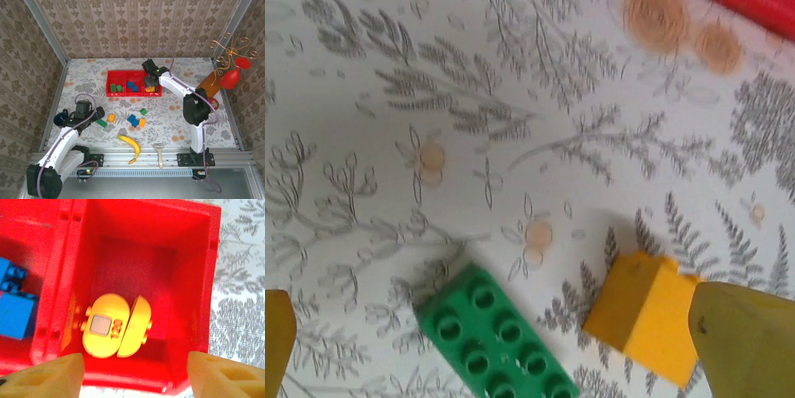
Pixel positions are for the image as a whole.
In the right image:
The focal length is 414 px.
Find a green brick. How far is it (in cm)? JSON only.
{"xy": [497, 351], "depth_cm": 15.5}
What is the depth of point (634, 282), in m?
0.172
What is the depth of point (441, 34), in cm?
18.3
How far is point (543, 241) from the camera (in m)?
0.183
